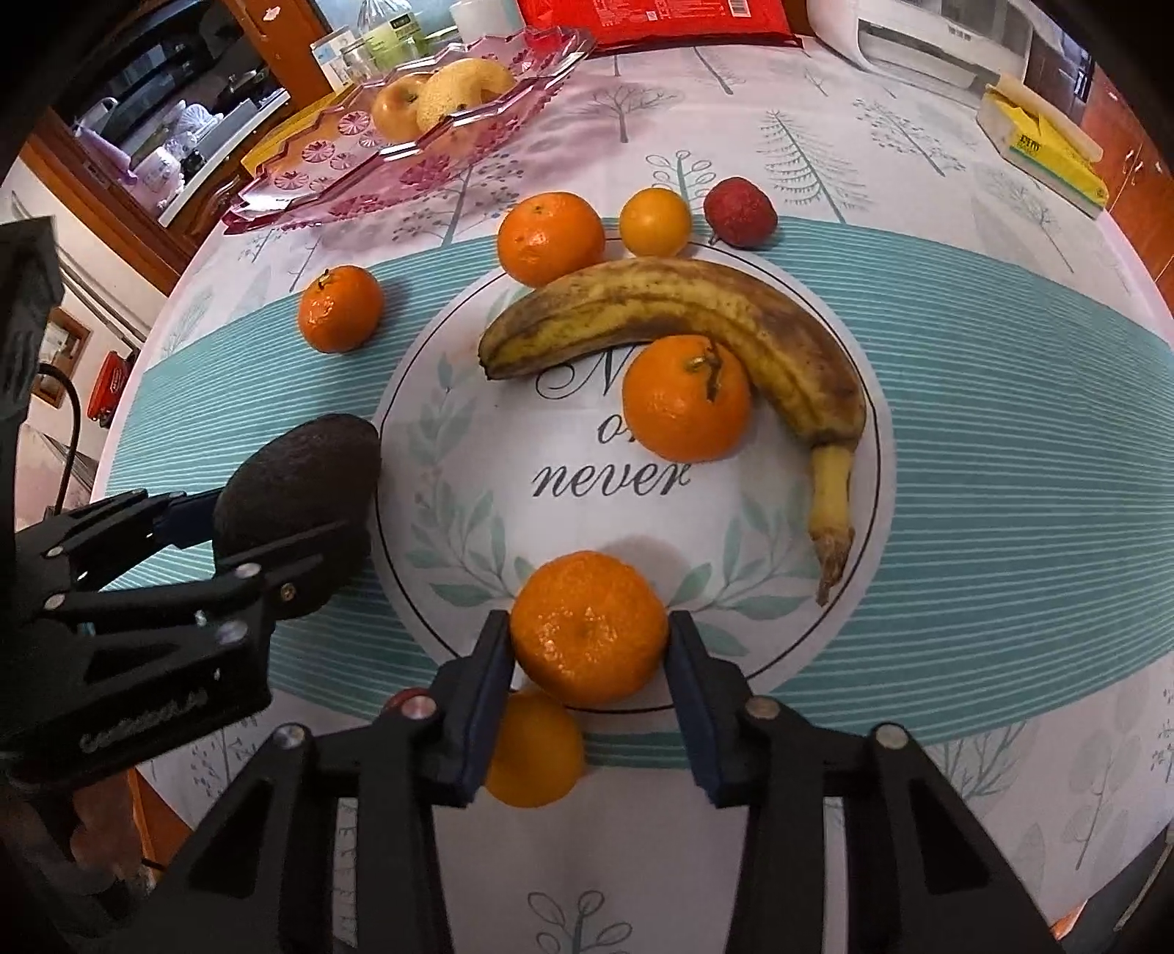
To make the centring error on the round worktop at x=954, y=514 worse, should the camera be rotated left or right? Format: JSON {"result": "left"}
In a Cartesian frame with y pointing up over the image, would subtracting the y of the red fruit at x=739, y=213 from the y of the round worktop at x=954, y=514 give a positive or negative number? Format: JSON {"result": "negative"}
Measuring how far the round worktop at x=954, y=514 is from the red fruit at x=739, y=213, with the tape's end hooked on the red fruit at x=739, y=213, which way does the tape run across the photo: left or right? Format: JSON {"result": "right"}
A scan reads the image's pixels row by row starting from the top. Which does it reach first, the round worktop at x=954, y=514 or the smaller orange fruit at x=655, y=222? Format: JSON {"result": "the smaller orange fruit"}
If y coordinates were measured upward from the bottom edge of the photo, which of the stemmed mandarin at x=687, y=397 or the smaller orange fruit at x=655, y=222 would have the larger y? Format: JSON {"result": "the smaller orange fruit"}
Suppose the spotted banana at x=690, y=323 gets packed so it sits right over the lone mandarin at x=340, y=309. In the photo, does the spotted banana at x=690, y=323 move right or left? Format: JSON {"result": "left"}
